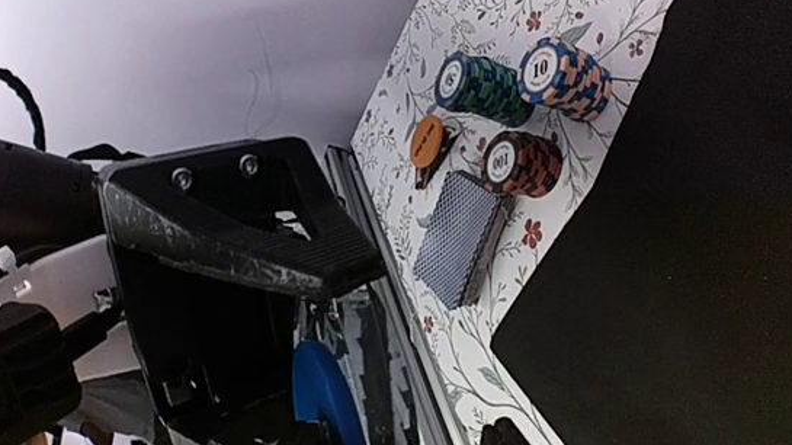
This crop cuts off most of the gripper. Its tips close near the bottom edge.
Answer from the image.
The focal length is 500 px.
How far vertically does the blue round disc sit from the gripper's forward line, in the gripper's own frame? Answer in a sentence. Answer: In tool coordinates, the vertical delta from the gripper's pointing axis to the blue round disc is 0.7 cm up.
Relative to the hand, does the blue round disc fall on the left or right? Answer in a sentence. Answer: For alignment with the blue round disc, the direction of travel is left.
Distance the end effector must still advance to draw even with the blue round disc? Answer in a sentence. Answer: The forward offset of the blue round disc from the gripper's fingertips along the gripper's pointing direction is 0.6 cm.
